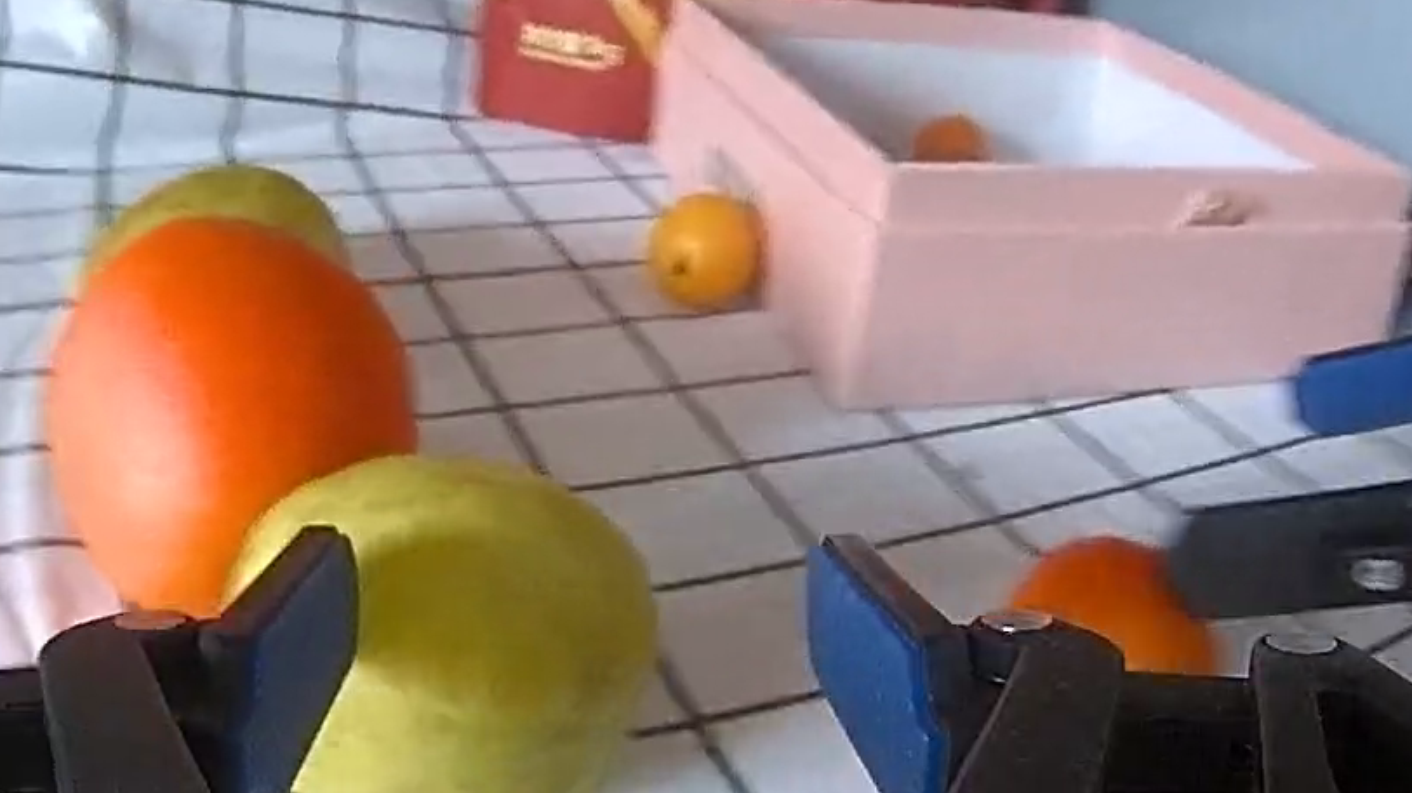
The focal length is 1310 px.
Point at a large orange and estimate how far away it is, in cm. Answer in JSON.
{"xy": [225, 366], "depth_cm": 21.4}
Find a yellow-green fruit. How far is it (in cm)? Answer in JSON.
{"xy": [439, 743], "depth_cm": 16.6}
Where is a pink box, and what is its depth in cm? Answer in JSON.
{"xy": [1153, 225], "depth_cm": 33.2}
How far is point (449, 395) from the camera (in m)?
0.330
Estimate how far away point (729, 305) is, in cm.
38.7
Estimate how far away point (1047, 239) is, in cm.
32.5
